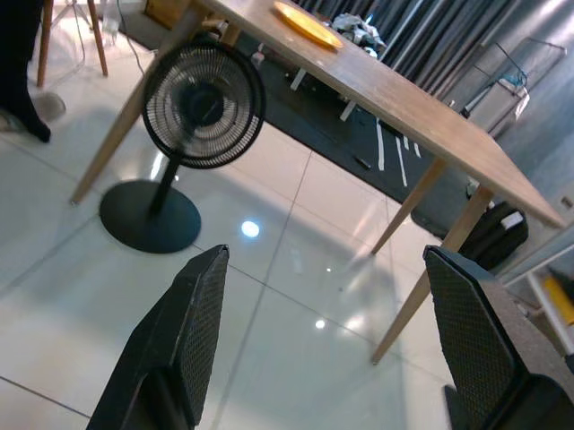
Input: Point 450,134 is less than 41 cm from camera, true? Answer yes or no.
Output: no
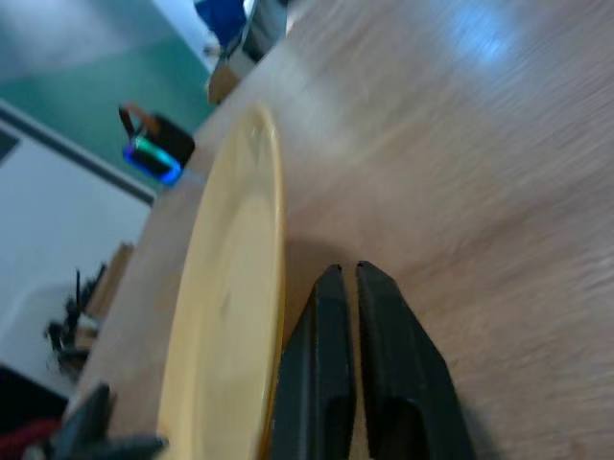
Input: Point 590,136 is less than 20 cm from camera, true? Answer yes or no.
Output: yes
